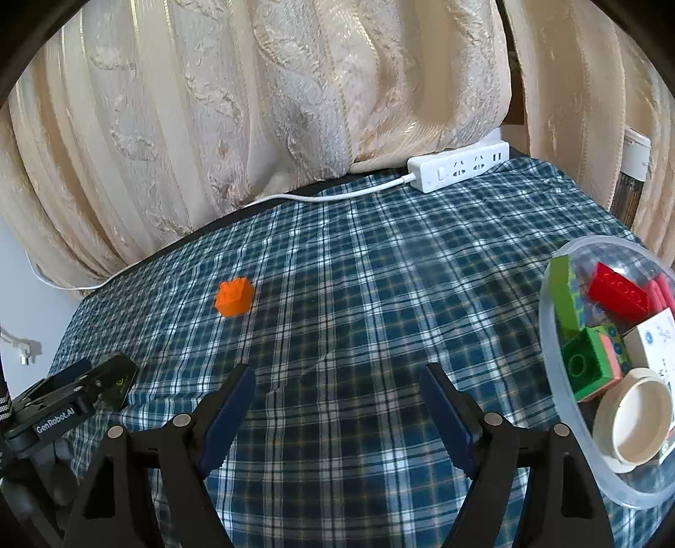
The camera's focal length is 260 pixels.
Q: What's the distance between the spot at pixel <224, 114> and the spot at pixel <527, 406> in millimeters?
A: Roughly 482 mm in a straight line.
Q: What's the difference between how far the spot at pixel <324, 299> is and how far the spot at pixel <300, 496> is from the camera in millimeters?
A: 107 mm farther.
Q: How far into the scene is the spot at pixel <224, 114>, counting from the camera in millimeters?
A: Maybe 294 mm.
Q: For the spot at pixel <527, 406> and the spot at pixel <332, 187>, whose distance to the camera is larger?
A: I think the spot at pixel <332, 187>.
